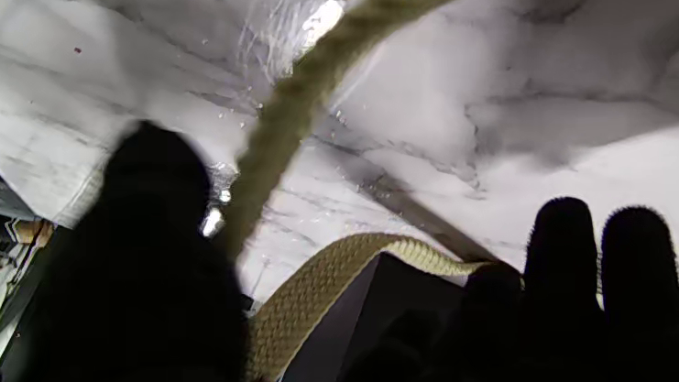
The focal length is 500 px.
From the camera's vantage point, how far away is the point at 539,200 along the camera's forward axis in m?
0.201

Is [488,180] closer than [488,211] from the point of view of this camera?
Yes

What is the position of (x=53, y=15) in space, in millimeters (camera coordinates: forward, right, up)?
(216, -112, 71)

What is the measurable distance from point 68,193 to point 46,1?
1.477ft

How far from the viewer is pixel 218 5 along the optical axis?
0.164 m

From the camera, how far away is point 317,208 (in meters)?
0.326

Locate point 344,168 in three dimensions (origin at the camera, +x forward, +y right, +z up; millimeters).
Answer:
(248, 3, 11)

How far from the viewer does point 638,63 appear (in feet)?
0.374

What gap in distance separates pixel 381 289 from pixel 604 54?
10.34 inches

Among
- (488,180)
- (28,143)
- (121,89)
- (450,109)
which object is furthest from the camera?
(28,143)

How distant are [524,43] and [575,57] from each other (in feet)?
0.045

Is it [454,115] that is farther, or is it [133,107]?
[133,107]

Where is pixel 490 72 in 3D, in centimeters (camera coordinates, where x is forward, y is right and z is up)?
(14.0, 4.4, 3.4)

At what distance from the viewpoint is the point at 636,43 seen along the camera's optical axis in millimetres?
108

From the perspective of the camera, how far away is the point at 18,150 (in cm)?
49.4

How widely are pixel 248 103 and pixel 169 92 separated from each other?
4.4cm

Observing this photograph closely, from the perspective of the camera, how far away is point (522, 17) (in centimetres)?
11.6

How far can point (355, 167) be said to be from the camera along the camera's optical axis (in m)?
0.240

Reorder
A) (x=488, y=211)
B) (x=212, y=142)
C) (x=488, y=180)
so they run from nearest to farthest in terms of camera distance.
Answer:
(x=488, y=180)
(x=488, y=211)
(x=212, y=142)

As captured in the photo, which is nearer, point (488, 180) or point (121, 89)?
point (488, 180)

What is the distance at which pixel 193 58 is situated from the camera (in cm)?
20.2
